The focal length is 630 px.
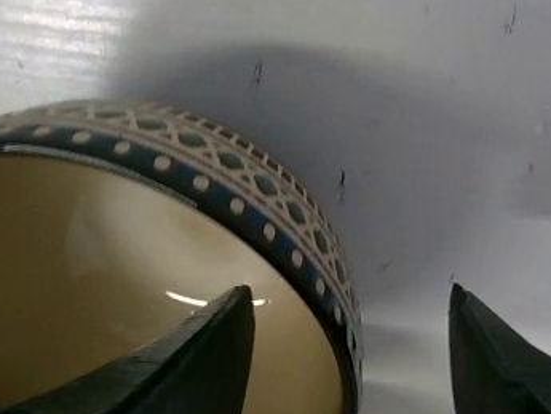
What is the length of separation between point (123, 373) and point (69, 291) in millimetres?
98

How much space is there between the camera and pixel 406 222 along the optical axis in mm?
172

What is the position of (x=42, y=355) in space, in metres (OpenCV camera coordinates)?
(-0.064, 0.041, 0.183)

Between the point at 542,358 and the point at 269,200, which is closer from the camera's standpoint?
the point at 542,358

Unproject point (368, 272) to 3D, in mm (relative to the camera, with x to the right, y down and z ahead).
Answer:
(28, 20, 186)

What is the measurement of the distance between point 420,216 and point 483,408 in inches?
3.23

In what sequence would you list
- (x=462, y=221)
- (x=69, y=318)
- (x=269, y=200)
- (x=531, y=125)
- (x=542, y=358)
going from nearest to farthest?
(x=542, y=358) → (x=269, y=200) → (x=531, y=125) → (x=462, y=221) → (x=69, y=318)

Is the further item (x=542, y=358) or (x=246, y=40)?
(x=246, y=40)

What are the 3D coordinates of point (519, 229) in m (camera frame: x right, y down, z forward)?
(0.066, 0.006, 0.163)

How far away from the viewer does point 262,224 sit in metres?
0.115

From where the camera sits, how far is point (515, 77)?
14.0cm

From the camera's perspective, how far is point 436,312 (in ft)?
0.617

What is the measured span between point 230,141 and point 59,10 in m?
0.065

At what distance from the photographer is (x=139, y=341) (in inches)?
7.75

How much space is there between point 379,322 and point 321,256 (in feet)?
0.265

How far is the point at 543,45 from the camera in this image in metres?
0.134

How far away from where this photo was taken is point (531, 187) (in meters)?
0.155

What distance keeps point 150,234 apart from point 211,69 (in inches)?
2.31

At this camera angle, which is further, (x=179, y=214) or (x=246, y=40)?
(x=179, y=214)

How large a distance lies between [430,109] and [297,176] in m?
0.042

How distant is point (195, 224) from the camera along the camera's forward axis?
0.638 feet

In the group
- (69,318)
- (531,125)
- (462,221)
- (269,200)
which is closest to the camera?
(269,200)

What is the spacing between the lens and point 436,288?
0.599ft
